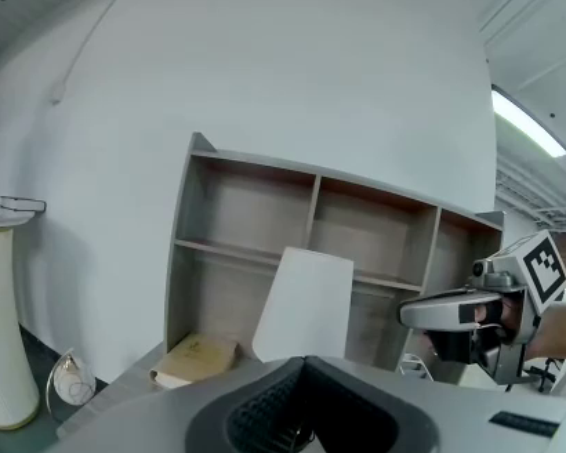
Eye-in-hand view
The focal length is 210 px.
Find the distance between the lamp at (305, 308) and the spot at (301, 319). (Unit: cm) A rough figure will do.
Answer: 2
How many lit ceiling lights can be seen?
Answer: One lit ceiling light can be seen.
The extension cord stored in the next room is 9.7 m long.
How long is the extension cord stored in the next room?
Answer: The extension cord is 9.7 m long.
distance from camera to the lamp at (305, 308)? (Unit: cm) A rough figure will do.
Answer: 28
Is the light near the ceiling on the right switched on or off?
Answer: The light near the ceiling is switched on.
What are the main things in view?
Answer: Shelving unit, white tapered object, yellowish box, hand-held device with a black-and-white marker, ceiling light
